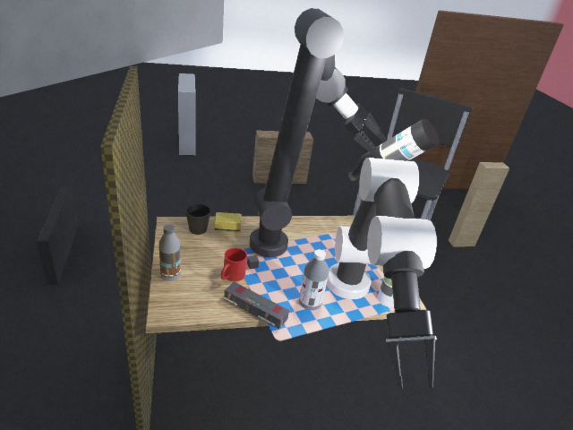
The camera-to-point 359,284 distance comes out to 134 centimeters.
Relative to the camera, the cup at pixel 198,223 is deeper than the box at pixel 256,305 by 26 centimeters.
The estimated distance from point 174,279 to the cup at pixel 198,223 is 24 centimeters.
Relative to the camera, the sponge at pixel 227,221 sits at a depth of 153 centimeters.
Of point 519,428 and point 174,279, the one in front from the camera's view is point 174,279.
